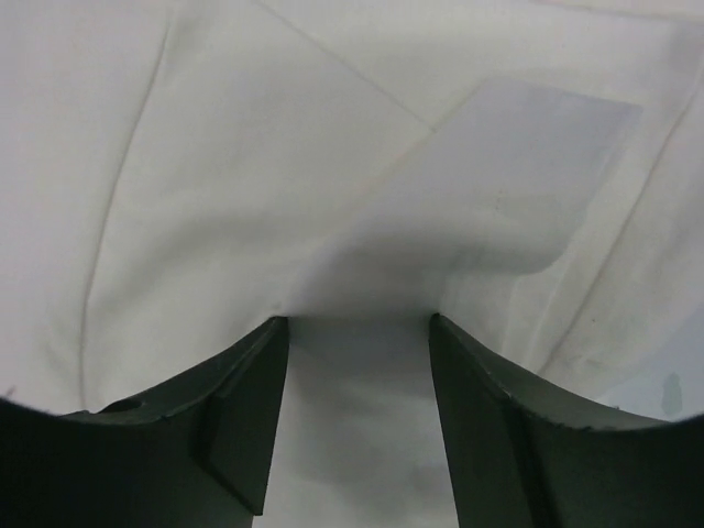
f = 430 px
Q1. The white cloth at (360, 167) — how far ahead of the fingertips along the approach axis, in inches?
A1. 1.4 inches.

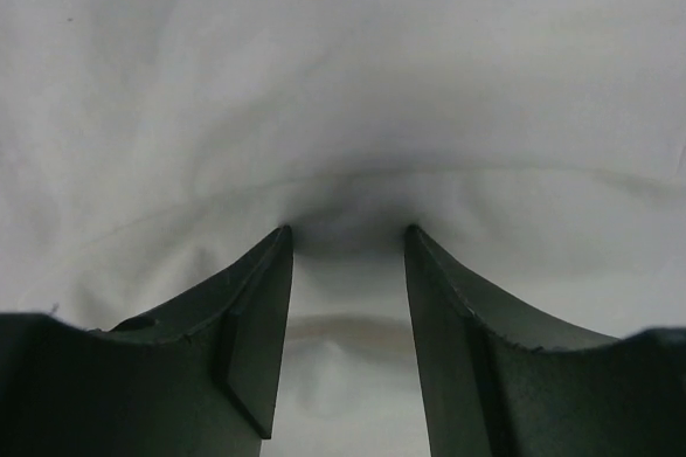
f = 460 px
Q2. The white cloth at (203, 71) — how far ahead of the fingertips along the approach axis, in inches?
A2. 1.0 inches.

